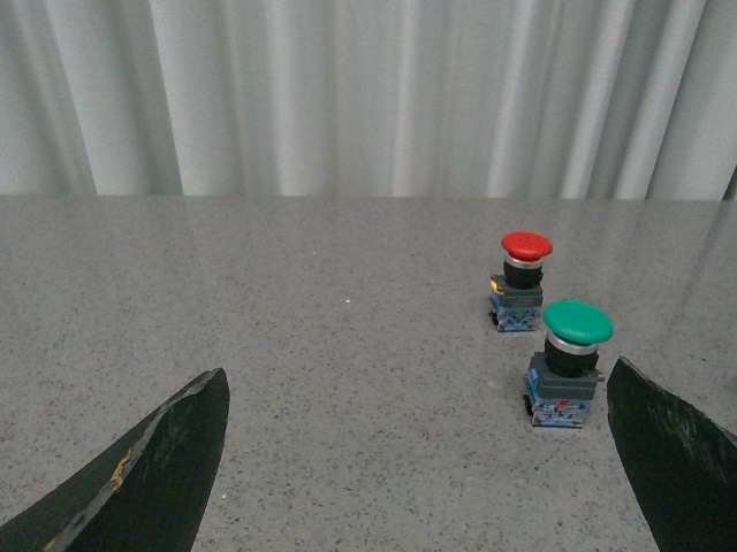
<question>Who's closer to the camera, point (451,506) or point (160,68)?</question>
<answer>Point (451,506).</answer>
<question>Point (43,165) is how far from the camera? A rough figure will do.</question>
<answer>65 cm.</answer>
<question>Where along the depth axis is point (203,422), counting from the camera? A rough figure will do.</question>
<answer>8 cm.</answer>
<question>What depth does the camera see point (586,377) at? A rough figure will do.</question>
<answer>27 cm.</answer>
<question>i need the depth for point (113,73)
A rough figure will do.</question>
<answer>59 cm.</answer>
